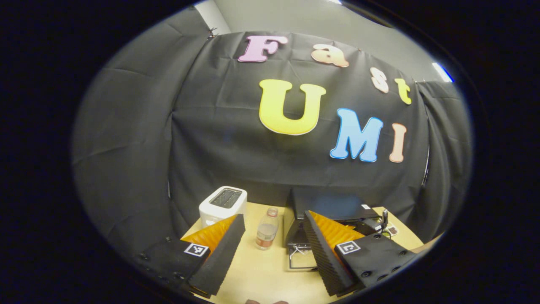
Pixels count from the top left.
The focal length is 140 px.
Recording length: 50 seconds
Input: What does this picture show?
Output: A fisheye view of a light wooden table with a few objects on it, seen past two gripper fingers, with a dark cloth and colourful letters behind.
Input: Which has the lower depth value, the spot at [260, 202] or the point seen at [273, 211]?
Output: The point seen at [273, 211]
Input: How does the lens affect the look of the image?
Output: Strong fisheye distortion with dark edges
Input: What's the 3D distance the spot at [260, 202] to the point seen at [333, 209]?
Output: ~44.9 centimetres
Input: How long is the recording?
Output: 50 seconds
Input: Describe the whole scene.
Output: Two dark gripper fingers with orange parts and square black-and-white markers reach over a light wooden table. On the table are a white container-like object, a small clear jar or bottle and some black items. Behind it hangs a black cloth with large colourful letters on it.
Input: Please report the distance between the lens and the point seen at [333, 209].
Output: ~41.3 centimetres
